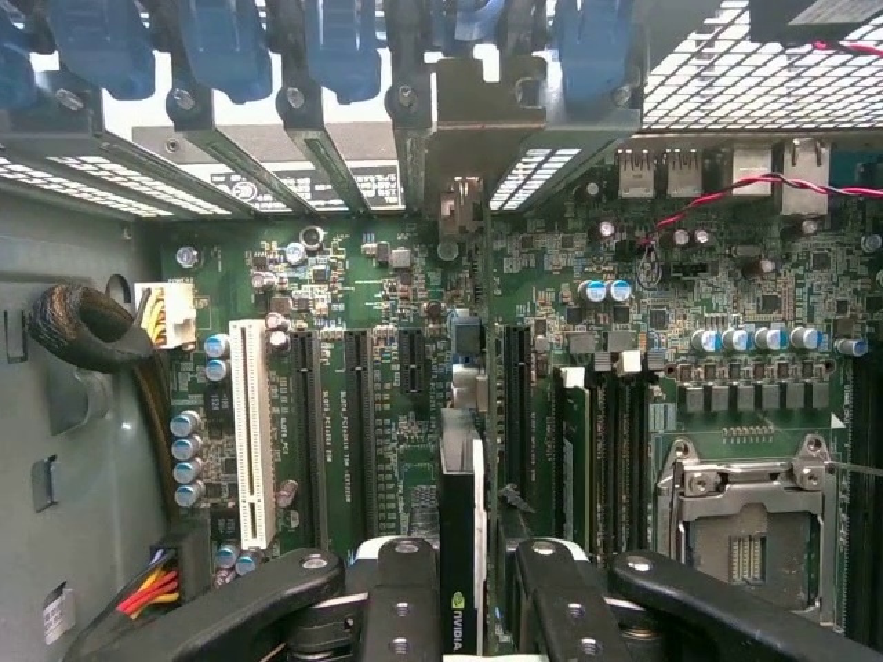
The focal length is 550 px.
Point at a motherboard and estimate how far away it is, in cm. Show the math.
Position in the image: (649, 375)
Opposite edges: (175, 417), (851, 384)
Apparent size = √((851 - 175)² + (417 - 384)²) = 677 px
True size ≈ 27.0 cm
Distance = focal length × true size / apparent size = 550 × 27.0 / 677 = 21.9 cm
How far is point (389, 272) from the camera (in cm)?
21.1
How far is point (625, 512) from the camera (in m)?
0.218
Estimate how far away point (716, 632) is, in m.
0.084
